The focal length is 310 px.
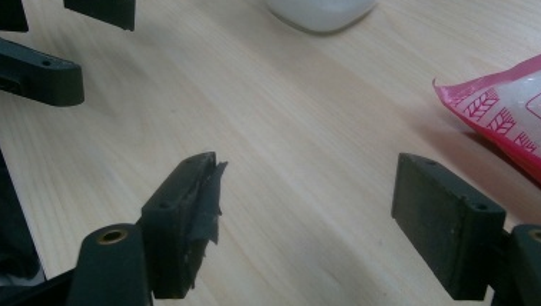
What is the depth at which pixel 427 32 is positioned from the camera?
0.214 m

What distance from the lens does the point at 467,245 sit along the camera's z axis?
0.064m

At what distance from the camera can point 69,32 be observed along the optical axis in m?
0.238

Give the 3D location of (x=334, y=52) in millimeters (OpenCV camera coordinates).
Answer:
(43, -68, 208)

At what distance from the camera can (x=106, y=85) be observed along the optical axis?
203 mm

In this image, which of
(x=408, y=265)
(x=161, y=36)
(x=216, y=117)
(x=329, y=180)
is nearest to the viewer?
(x=408, y=265)

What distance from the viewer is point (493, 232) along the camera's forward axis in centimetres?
6.3

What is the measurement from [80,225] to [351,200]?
130mm

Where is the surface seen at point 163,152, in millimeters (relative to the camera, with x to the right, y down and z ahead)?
(-58, 0, 171)

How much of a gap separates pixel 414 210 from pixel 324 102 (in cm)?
11.1

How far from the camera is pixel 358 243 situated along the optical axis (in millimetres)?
135

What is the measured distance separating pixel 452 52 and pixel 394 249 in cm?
14.4

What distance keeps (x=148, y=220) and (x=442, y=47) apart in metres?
0.215

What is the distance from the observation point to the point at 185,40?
0.740ft

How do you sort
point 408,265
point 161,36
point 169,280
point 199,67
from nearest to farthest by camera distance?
point 169,280 → point 408,265 → point 199,67 → point 161,36

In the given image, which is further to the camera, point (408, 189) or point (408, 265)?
point (408, 265)

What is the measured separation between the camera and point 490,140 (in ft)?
0.516

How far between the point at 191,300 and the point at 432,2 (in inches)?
10.24

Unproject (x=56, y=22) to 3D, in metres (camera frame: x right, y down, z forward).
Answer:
(-0.169, -0.103, 0.246)

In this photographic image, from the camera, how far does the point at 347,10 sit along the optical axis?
20.9cm

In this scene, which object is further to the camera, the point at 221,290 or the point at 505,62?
the point at 505,62

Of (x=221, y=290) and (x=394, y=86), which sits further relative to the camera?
(x=394, y=86)

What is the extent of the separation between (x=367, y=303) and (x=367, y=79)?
129 millimetres
